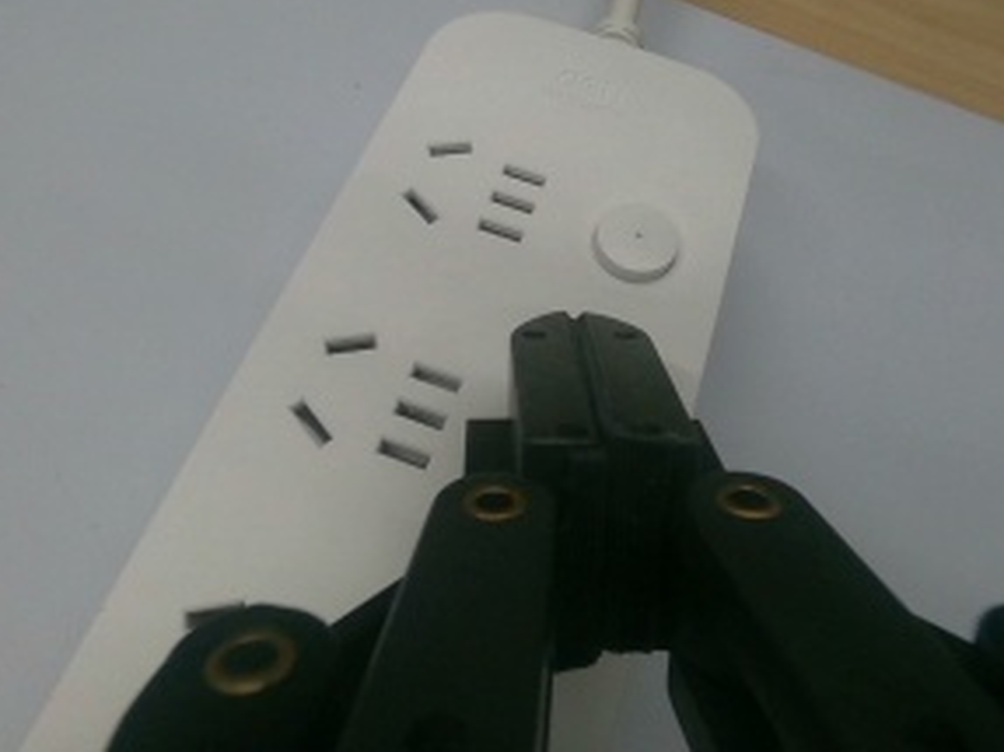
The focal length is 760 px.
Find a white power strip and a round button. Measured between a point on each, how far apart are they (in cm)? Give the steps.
White power strip: at (449, 348), depth ≈ 11.5 cm
Round button: at (631, 236), depth ≈ 12.5 cm
Offset across the image ≈ 3.4 cm
Depth offset = 12.5 − 11.5 = 1.0 cm
Distance = √(offset across the image² + depth offset²) = √(3.4² + 1.0²) = 3.5 cm
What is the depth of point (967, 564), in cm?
13.8
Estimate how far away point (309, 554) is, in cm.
10.0
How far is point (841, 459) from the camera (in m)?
0.15
